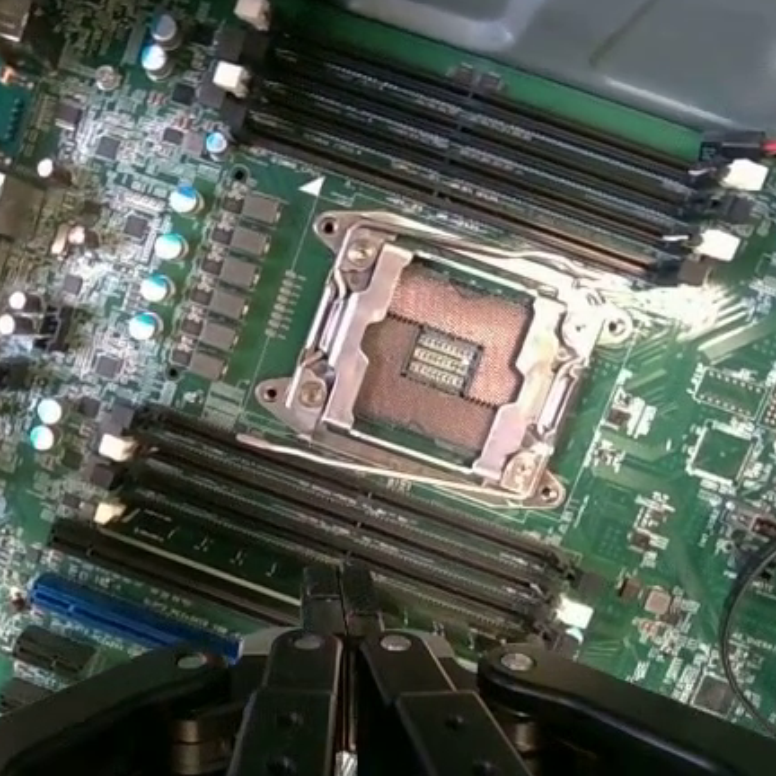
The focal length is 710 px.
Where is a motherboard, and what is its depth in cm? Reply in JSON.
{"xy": [360, 291], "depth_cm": 21.5}
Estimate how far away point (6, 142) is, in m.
0.22
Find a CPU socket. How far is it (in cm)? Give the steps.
Position in the image: (442, 363)
Opposite edges: (318, 313), (572, 398)
Span in pixels = sqrt((572 - 318)^2 + (398 - 313)^2) = 268 px
Physical span: about 8.2 cm
Distance = focal length * physical span / span in pixels = 710 * 8.2 / 268 = 21.7 cm
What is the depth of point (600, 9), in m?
0.17
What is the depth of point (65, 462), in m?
0.24
